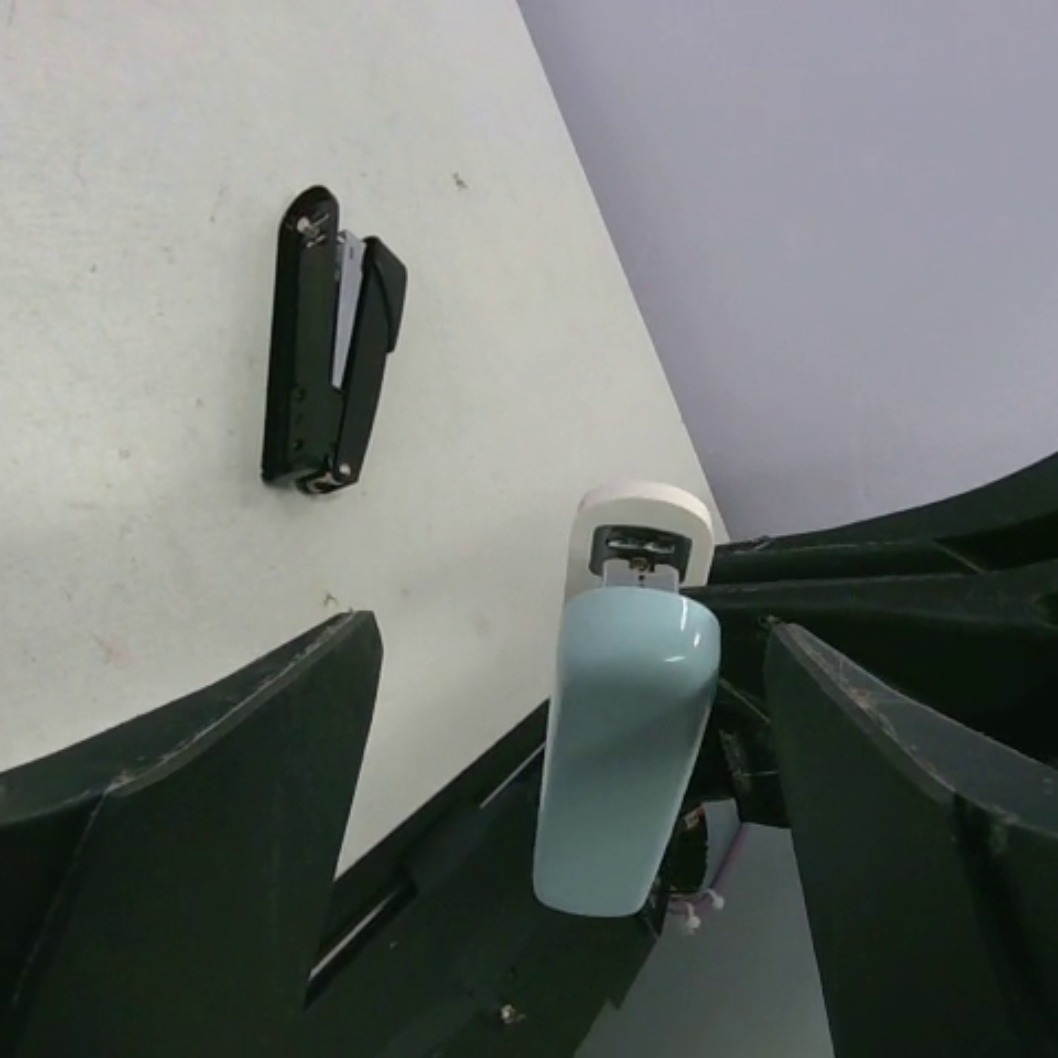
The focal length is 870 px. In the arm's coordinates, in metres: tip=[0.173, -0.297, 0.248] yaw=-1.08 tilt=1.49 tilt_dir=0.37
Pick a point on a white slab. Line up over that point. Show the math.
White slab: at (104, 159)
Going straight down, the gripper lands at: (568, 638)
Offset right in the image ≈ -0.051 m
Offset up in the image ≈ 0.255 m
Image right, in the arm's axes = (cos(yaw), sin(yaw)) = (cos(-1.08), sin(-1.08)) = (0.471, -0.882)
Image up, in the arm's axes = (-sin(yaw), cos(yaw)) = (0.882, 0.471)
Move = offset right · image right + offset up · image up = -0.051 · (0.471, -0.882) + 0.255 · (0.882, 0.471) = (0.201, 0.165) m
New position = tip + move = (0.173, -0.297) + (0.201, 0.165) = (0.374, -0.132) m
Distance to move = √(0.201² + 0.165²) = 0.260 m
Lined up before moving (within 0.02 m)? 0.260 ≥ 0.02, so no
